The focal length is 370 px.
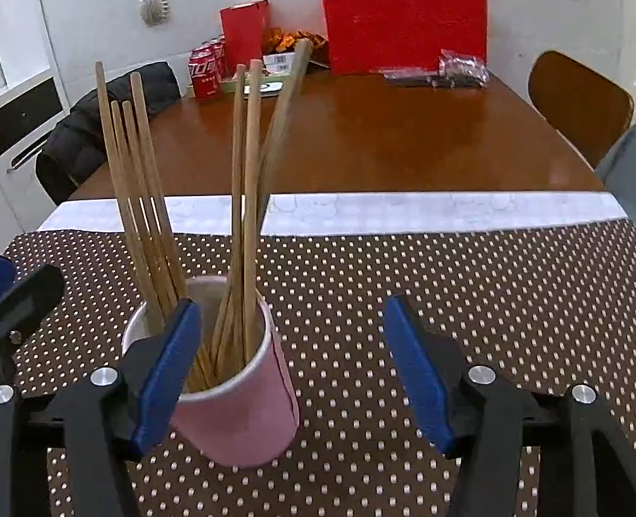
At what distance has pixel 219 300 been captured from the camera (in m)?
0.204

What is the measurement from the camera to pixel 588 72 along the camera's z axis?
1.949ft

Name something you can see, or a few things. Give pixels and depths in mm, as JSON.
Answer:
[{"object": "chopsticks", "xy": [243, 211], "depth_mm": 178}, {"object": "pink cup", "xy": [240, 419], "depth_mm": 172}]

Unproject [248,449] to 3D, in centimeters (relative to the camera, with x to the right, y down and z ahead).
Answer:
(-3.9, 11.6, 19.9)

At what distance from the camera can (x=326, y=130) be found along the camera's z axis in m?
0.583

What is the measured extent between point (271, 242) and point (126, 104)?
22.6 centimetres

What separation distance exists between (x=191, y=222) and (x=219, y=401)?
12.04 inches

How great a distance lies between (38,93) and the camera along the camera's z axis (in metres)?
0.980

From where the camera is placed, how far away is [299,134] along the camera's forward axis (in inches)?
22.80

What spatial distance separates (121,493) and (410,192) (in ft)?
1.384

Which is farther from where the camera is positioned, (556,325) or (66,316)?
(66,316)

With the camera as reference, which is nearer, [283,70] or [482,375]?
[482,375]

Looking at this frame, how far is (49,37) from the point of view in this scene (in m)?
0.946

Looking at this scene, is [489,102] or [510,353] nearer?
[510,353]

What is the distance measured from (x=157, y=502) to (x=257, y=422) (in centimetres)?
10.9

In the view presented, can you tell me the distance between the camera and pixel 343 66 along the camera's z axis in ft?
2.752

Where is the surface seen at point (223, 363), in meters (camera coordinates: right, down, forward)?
(-0.052, 0.060, 0.200)

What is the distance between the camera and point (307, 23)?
0.916 m
